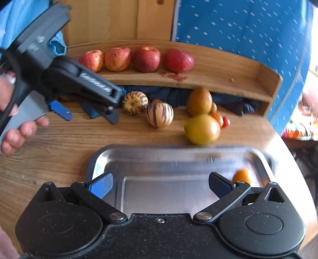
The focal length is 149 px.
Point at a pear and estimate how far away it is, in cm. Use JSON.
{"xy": [199, 102], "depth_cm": 29.0}
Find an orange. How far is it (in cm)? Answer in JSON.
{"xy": [241, 176], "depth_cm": 19.0}
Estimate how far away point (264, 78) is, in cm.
34.1
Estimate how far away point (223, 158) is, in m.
0.245
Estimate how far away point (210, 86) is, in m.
0.306
